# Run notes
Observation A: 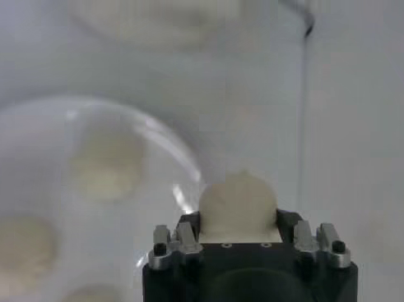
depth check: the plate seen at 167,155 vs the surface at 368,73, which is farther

surface at 368,73

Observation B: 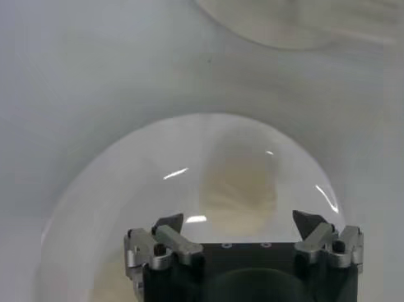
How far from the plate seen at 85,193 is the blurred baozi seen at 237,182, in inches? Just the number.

5.7

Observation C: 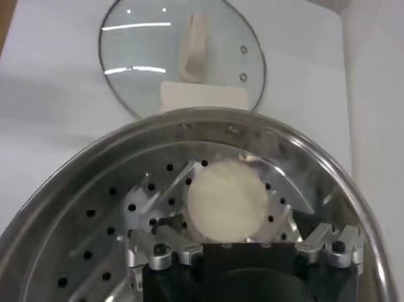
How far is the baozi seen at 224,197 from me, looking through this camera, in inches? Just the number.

10.2

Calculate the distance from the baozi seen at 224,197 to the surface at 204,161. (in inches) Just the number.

1.6

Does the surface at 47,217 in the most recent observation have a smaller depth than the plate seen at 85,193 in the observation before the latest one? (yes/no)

yes

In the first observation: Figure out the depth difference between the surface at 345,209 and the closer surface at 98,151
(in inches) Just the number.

6.1

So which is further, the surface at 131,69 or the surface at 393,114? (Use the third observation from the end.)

surface at 393,114

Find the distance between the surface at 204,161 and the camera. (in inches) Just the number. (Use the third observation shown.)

10.8

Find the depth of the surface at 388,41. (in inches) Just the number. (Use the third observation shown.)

18.8

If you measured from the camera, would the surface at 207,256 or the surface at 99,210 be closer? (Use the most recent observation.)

surface at 207,256

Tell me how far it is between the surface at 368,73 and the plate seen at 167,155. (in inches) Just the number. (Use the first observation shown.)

18.2

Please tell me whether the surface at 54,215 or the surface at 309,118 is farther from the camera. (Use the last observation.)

surface at 309,118

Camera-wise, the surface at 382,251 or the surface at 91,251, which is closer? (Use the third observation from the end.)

surface at 91,251

